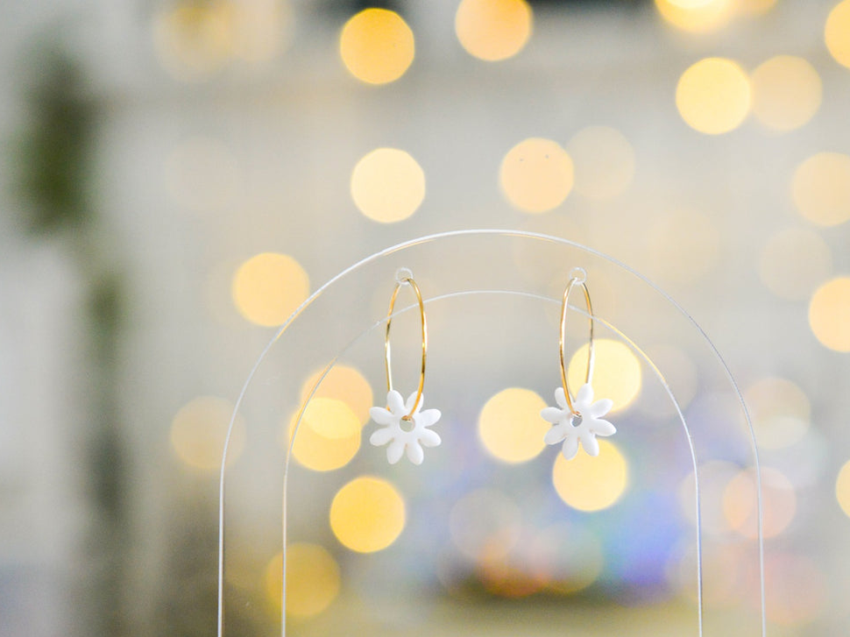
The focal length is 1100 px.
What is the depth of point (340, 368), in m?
0.21
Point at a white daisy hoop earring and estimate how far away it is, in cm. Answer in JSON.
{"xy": [395, 409], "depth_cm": 18.1}
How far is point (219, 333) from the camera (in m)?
0.22
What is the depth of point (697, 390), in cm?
20.9
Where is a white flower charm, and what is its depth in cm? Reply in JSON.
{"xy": [402, 435], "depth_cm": 18.1}
